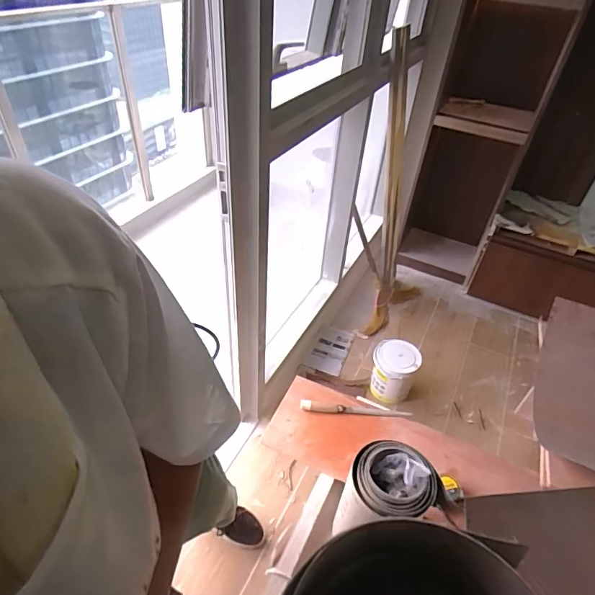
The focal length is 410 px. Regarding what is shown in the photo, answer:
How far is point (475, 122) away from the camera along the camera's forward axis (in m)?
2.063

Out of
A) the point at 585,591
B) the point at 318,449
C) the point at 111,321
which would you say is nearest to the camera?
the point at 111,321

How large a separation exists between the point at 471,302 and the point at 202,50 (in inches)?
74.58

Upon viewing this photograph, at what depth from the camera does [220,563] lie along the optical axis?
1.219 metres

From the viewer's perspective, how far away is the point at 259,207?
1127 millimetres

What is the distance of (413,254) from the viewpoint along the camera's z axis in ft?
8.276

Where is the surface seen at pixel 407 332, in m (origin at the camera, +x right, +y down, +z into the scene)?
(0.534, 0.170, 2.000)

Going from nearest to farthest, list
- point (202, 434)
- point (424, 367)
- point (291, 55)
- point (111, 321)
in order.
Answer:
point (111, 321) → point (202, 434) → point (291, 55) → point (424, 367)

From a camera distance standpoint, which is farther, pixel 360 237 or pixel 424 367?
pixel 360 237

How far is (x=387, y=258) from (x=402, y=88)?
2.865ft

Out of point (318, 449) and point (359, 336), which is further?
point (359, 336)

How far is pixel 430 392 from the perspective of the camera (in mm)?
1793

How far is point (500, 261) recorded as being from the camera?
2149 millimetres

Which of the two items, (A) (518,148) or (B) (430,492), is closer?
(B) (430,492)

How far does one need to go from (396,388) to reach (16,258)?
1.652 m

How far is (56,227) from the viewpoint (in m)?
0.177

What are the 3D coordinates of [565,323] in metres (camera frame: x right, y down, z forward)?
(0.784, 0.075, 1.202)

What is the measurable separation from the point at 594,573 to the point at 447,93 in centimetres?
219.3

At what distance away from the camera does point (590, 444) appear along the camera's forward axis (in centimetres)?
103.6

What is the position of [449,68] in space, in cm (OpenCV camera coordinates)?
(81.1, -121.8, 219.2)

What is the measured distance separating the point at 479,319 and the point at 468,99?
1.192 meters

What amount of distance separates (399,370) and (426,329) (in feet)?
1.643

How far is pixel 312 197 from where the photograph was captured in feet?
5.615
